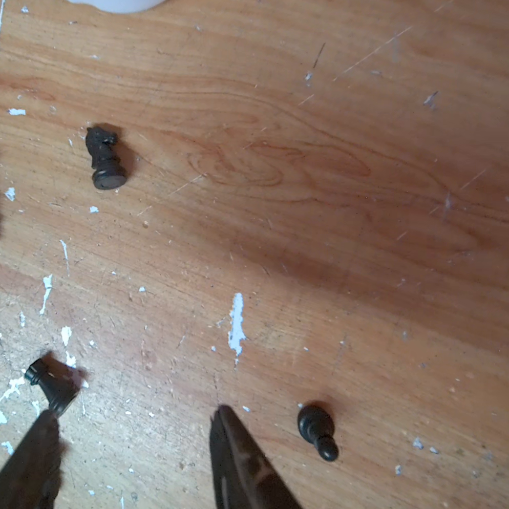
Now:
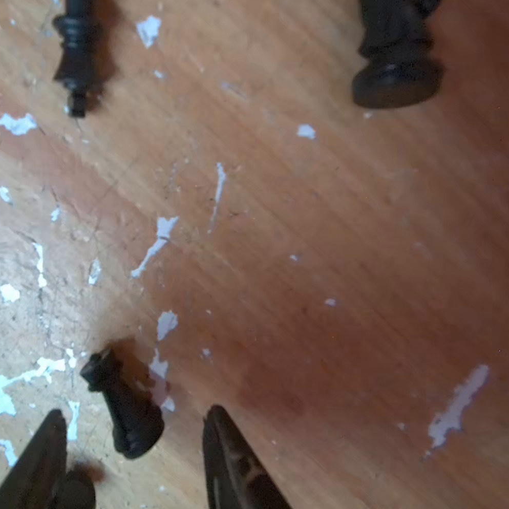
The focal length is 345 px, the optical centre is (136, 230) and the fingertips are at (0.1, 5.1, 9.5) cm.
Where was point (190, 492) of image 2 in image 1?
[116, 439]
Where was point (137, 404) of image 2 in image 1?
[63, 389]
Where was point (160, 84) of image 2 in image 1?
[23, 214]
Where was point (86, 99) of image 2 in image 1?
out of view
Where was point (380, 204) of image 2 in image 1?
[142, 229]
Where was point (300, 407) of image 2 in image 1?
[153, 358]
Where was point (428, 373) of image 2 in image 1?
[210, 310]
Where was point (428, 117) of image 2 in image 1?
[144, 180]
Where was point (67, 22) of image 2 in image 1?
out of view
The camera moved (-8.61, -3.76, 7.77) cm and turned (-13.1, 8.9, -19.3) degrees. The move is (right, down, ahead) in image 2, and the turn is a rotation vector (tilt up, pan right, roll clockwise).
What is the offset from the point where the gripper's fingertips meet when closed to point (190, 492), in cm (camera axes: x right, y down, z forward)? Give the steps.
In image 1: (116, 439)
Lens distortion: small
Without the rotation = (116, 439) rotated by (13.1, -8.9, 19.3) degrees = (15, 324)
Disparity in x = 15 - 190 = -175 px
Pixels from centre = 15 - 136 = -121 px
Depth = (focal length * move right - pixels from centre * move ahead) / disparity = (345 * (-8.61) - (-121) * 7.77) / (-175) = (-2970.45 - (-940.17)) / (-175) = -2030.28 / (-175) = 11.6 cm
Right of the camera: about 1.8 cm
Down from the camera: about 8.2 cm
From the fingertips = (right, down, depth) - fingertips = (1.8, 8.2, 11.6) - (0.1, 5.1, 9.5) = (1.7, 3.1, 2.1) cm
Is that point where the fingertips would close? no
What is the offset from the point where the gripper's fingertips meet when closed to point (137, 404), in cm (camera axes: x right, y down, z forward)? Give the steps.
In image 1: (63, 389)
Lens distortion: small
Without the rotation = (63, 389) rotated by (13.1, -8.9, 19.3) degrees = (-24, 268)
Disparity in x = -24 - 137 = -161 px
Pixels from centre = -24 - 136 = -160 px
Depth = (focal length * move right - pixels from centre * move ahead) / disparity = (345 * (-8.61) - (-160) * 7.77) / (-161) = (-2970.45 - (-1243.2)) / (-161) = -1727.25 / (-161) = 10.7 cm
Right of the camera: about 0.0 cm
Down from the camera: about 5.0 cm
From the fingertips = (right, down, depth) - fingertips = (0.0, 5.0, 10.7) - (0.1, 5.1, 9.5) = (-0.1, -0.1, 1.2) cm
Is that point where the fingertips would close? maybe
